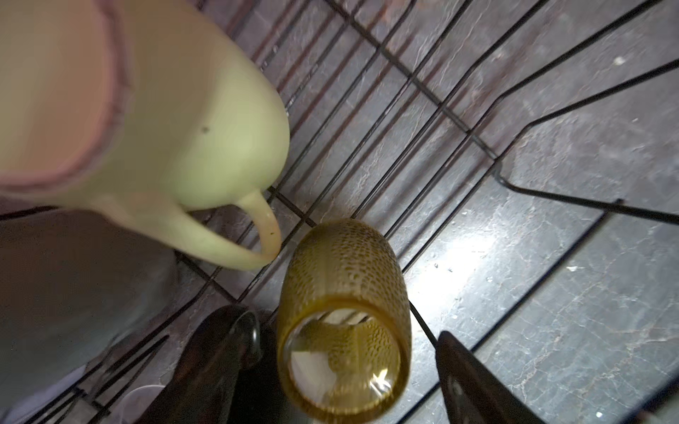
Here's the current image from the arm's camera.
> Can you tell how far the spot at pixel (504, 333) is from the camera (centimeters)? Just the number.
19.4
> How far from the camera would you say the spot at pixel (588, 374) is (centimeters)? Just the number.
19.5
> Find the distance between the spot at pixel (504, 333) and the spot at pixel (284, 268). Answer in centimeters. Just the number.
18.6
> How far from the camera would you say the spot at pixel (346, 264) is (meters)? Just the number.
0.102
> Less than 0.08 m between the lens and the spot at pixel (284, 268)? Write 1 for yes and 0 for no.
0
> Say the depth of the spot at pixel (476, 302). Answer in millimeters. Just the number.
191
